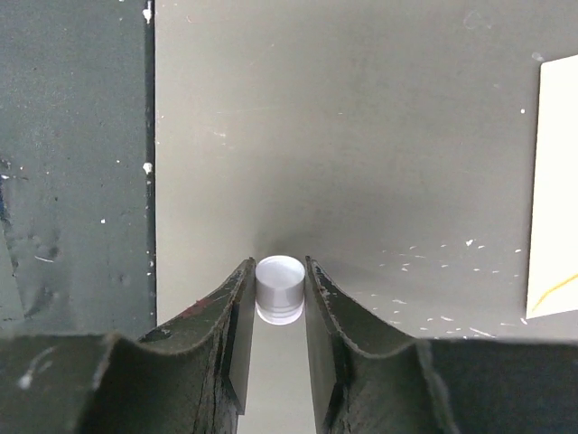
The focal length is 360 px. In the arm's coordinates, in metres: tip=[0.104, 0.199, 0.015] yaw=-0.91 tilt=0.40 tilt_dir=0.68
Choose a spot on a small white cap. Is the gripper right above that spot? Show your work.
Small white cap: at (280, 275)
Where the gripper would land: (280, 268)
Offset right in the picture ≈ 0.000 m
Offset up in the picture ≈ 0.000 m
Picture right, in the arm's axes = (cos(yaw), sin(yaw)) = (cos(-0.91), sin(-0.91)) = (0.614, -0.790)
Picture up, in the arm's axes = (-sin(yaw), cos(yaw)) = (0.790, 0.614)
Move = offset right × picture right + offset up × picture up = 0.000 × (0.614, -0.790) + 0.000 × (0.790, 0.614) = (0.000, 0.000) m
Goal = tip + move = (0.104, 0.199) + (0.000, 0.000) = (0.104, 0.199) m
Distance to move = √(0.000² + 0.000²) = 0.000 m
Lined up (within 0.02 m)? 0.000 < 0.02, so yes
